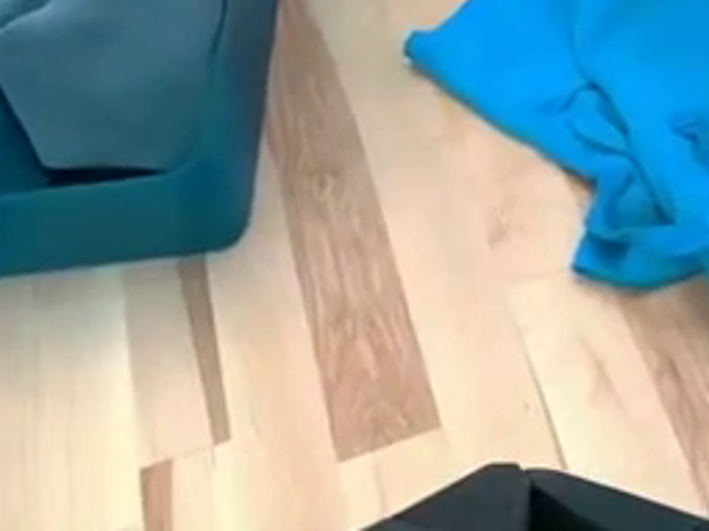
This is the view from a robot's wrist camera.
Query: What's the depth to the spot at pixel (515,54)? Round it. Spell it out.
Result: forty-five centimetres
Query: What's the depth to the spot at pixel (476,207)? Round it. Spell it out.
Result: forty-three centimetres
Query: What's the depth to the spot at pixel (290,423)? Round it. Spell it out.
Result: thirty-nine centimetres
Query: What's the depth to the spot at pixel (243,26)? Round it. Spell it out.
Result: forty-eight centimetres
